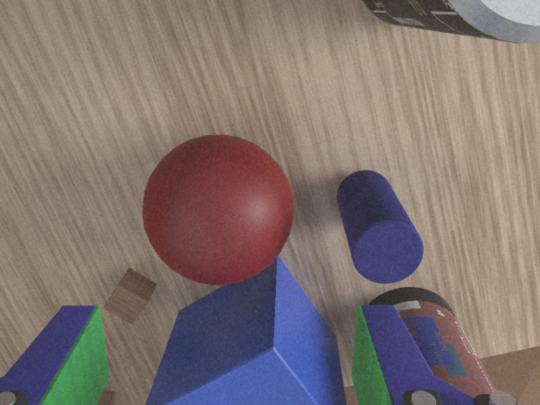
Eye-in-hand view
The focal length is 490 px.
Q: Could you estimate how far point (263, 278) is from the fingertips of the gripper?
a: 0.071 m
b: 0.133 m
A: b
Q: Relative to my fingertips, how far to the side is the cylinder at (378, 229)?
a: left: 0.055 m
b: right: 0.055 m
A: b
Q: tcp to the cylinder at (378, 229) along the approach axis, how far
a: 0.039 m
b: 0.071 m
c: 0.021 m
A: b
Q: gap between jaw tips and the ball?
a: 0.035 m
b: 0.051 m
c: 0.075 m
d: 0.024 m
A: c
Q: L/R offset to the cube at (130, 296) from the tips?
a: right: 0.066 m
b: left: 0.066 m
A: b
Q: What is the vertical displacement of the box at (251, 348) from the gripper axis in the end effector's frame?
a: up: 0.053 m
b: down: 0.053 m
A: b
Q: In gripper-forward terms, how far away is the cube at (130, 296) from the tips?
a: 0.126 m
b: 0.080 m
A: a
